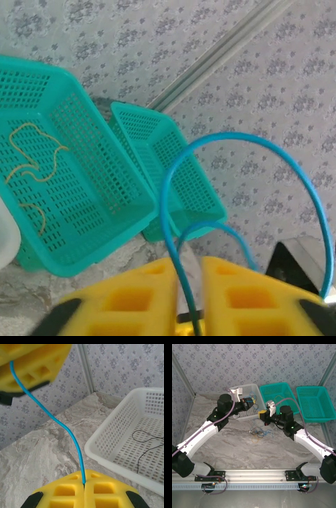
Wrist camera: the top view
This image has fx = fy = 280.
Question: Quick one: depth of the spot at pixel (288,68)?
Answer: About 65.0 cm

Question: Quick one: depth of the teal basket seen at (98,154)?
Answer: About 56.5 cm

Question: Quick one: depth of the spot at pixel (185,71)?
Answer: About 76.5 cm

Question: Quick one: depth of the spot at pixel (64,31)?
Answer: About 49.1 cm

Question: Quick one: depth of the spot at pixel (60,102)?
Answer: About 57.7 cm

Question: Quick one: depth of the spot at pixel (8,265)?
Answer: About 39.1 cm

